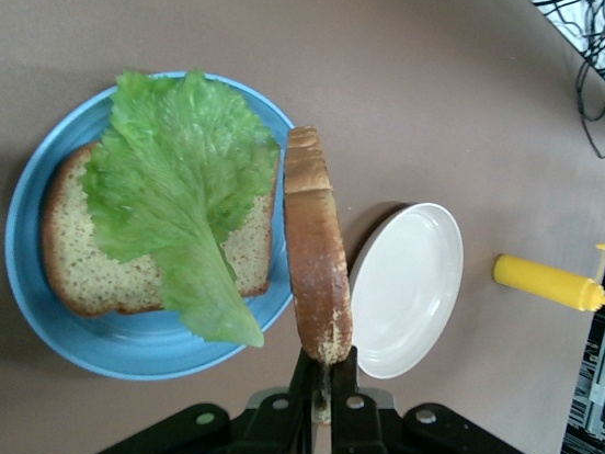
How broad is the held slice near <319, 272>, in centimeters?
1.7 centimeters

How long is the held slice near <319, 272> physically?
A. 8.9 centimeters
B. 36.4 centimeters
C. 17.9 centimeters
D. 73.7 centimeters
A

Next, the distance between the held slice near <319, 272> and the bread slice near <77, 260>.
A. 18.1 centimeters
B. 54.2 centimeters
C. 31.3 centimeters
A

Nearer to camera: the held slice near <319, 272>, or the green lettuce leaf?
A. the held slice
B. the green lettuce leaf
A

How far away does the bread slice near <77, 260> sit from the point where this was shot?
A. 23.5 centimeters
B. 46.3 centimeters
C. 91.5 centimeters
A

